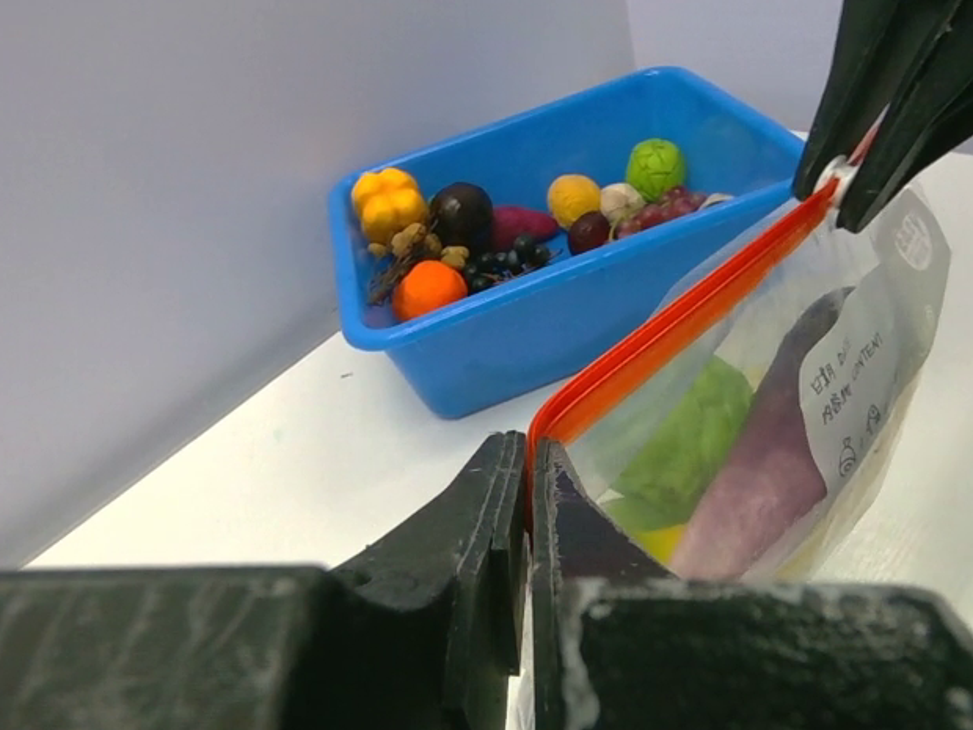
- Do you know how wide the yellow pepper seen at (388,198) is?
- 2.4 in
- Check which of the yellow pepper seen at (388,198) and the blue bin is farther from the camera.
- the yellow pepper
